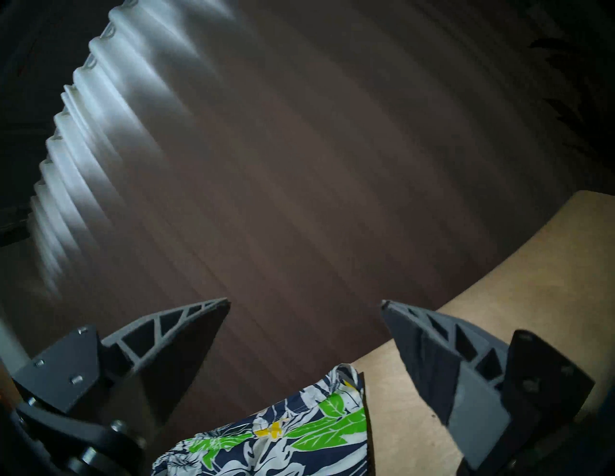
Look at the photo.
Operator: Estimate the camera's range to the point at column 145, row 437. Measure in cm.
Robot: approx. 5.3 cm
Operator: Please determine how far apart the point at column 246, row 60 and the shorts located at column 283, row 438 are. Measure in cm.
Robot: approx. 120.0 cm
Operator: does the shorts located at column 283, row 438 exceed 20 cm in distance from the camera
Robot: yep
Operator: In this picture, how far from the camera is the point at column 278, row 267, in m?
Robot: approx. 1.022 m
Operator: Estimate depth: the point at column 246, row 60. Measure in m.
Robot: approx. 0.865 m
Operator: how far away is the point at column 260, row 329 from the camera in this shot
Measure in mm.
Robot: approx. 1103 mm
